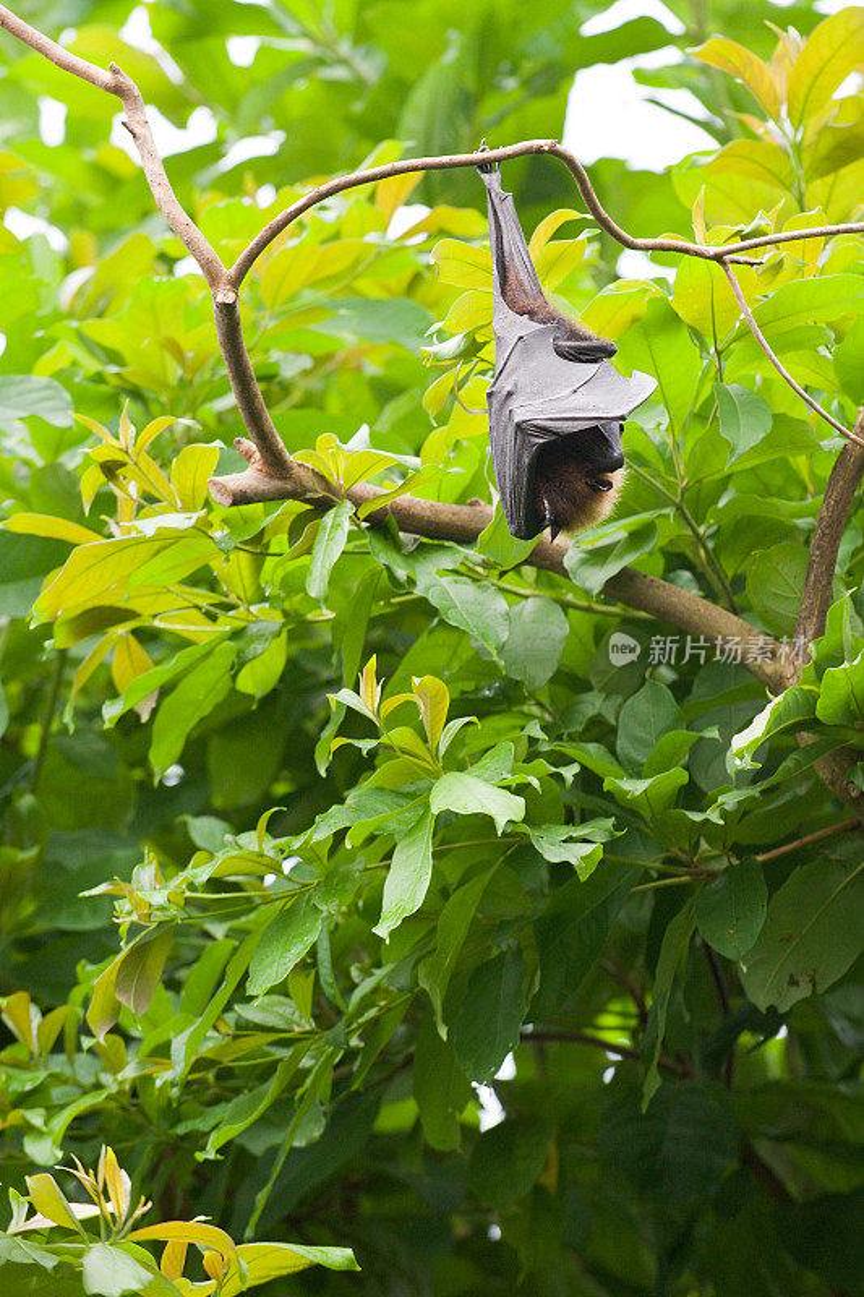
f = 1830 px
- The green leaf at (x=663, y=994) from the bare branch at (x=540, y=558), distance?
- 0.34 metres.
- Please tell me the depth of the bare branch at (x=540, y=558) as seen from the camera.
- 1.39 metres.
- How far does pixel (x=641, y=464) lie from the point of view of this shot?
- 1.40 metres.
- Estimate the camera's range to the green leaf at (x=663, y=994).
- 1.30 metres.
